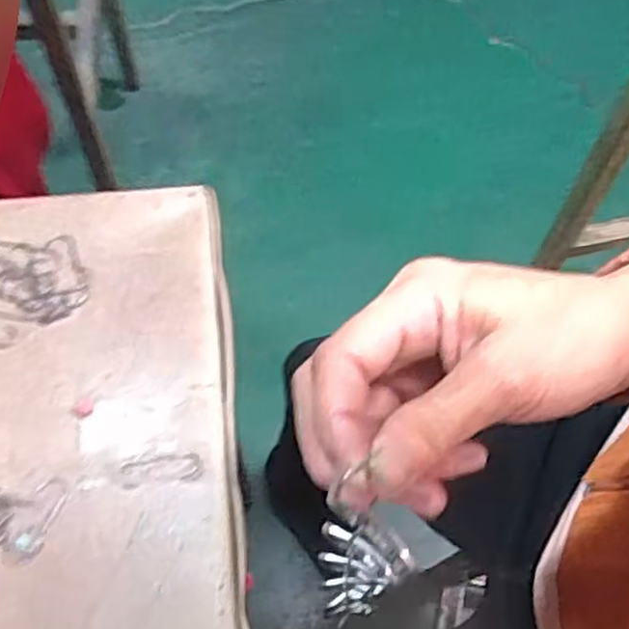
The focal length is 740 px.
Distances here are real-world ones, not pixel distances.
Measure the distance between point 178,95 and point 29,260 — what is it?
1.22 metres

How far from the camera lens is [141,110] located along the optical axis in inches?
60.66

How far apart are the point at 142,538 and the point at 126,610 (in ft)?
0.11

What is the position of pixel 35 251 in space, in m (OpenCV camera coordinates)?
(-0.163, -0.036, 0.445)

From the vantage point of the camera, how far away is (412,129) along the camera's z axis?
1.66 meters

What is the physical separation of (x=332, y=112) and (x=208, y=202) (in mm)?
1236

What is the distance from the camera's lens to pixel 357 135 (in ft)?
5.27

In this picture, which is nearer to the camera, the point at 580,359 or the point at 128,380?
the point at 580,359

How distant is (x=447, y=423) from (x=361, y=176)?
1.35 metres

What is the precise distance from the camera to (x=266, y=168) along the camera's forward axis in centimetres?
151.8

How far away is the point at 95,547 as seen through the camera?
0.37 metres

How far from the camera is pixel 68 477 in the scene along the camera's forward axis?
0.38 metres

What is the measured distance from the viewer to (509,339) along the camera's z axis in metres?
0.22

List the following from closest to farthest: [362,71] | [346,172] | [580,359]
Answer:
[580,359], [346,172], [362,71]

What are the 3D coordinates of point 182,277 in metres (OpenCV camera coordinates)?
(-0.077, -0.021, 0.440)

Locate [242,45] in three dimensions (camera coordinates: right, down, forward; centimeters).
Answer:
(-15.6, -58.6, 167.2)

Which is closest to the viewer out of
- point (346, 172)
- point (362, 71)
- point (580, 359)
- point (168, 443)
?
point (580, 359)

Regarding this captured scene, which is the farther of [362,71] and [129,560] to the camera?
[362,71]

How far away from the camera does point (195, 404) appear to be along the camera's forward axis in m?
0.40

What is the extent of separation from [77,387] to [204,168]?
1.16 m

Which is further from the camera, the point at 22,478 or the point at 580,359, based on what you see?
the point at 22,478

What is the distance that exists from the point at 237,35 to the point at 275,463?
1.02m

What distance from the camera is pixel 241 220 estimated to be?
4.647ft
